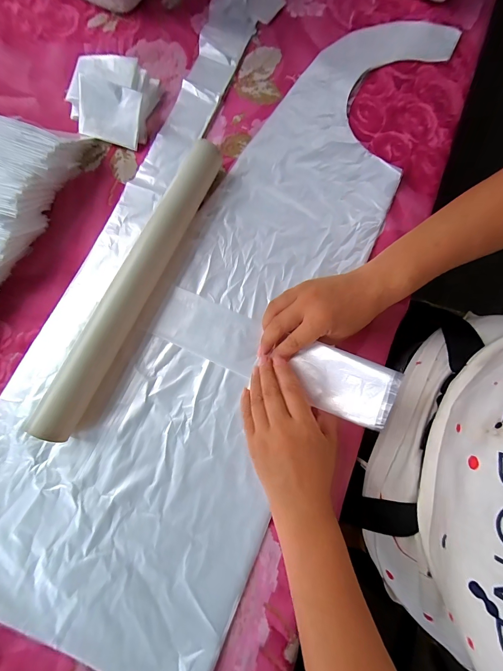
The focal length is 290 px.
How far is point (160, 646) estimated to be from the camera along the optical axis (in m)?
0.261

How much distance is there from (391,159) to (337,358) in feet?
0.923

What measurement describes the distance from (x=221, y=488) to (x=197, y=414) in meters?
0.076

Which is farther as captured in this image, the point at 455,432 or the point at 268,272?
the point at 268,272

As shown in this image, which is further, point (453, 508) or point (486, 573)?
point (453, 508)

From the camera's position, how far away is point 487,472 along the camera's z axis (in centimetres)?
18.2

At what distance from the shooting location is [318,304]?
26.4 cm

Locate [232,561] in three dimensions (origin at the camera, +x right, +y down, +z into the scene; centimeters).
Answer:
(-1.8, 21.5, 27.5)

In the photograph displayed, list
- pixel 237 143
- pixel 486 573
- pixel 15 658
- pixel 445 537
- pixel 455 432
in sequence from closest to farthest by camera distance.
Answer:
pixel 486 573
pixel 445 537
pixel 455 432
pixel 15 658
pixel 237 143

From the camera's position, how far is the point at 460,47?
0.403 metres

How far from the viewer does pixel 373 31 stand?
0.396 metres

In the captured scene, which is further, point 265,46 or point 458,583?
point 265,46

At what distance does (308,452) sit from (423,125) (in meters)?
0.435

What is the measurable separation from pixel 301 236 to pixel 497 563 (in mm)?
317

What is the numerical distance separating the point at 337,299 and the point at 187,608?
12.55 inches

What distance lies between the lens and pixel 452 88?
15.35 inches

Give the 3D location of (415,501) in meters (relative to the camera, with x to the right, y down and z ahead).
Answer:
(0.146, 0.148, 0.257)

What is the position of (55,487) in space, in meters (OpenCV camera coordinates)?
(-0.196, 0.151, 0.288)

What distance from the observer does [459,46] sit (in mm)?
402

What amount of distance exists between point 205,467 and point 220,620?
0.131 m

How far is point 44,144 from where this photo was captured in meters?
0.319

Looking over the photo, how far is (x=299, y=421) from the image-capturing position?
0.817ft

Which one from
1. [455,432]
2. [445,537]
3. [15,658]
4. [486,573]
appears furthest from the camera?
[15,658]
